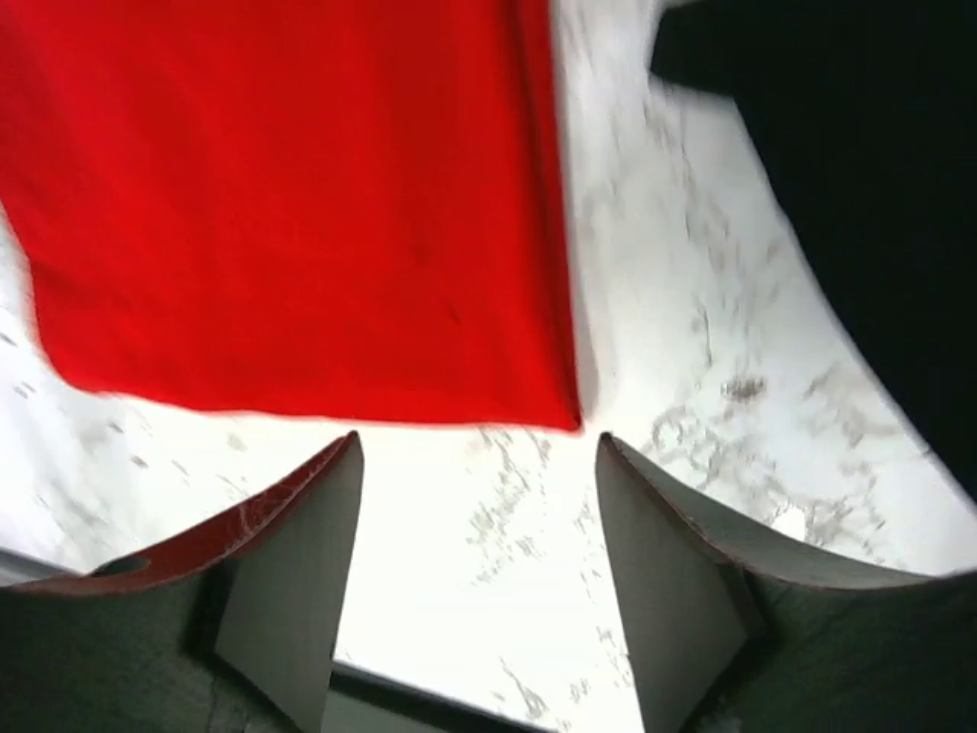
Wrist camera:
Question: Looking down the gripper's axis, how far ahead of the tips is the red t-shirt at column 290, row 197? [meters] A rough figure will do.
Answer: About 0.10 meters.

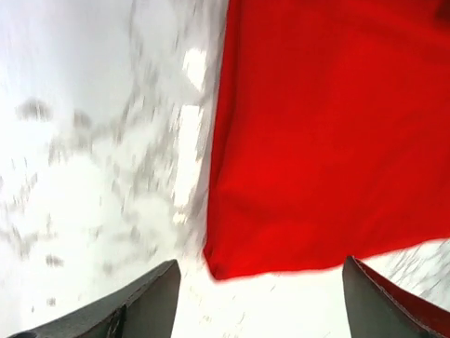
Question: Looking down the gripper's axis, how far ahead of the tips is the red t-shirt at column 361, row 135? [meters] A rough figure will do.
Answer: About 0.13 meters.

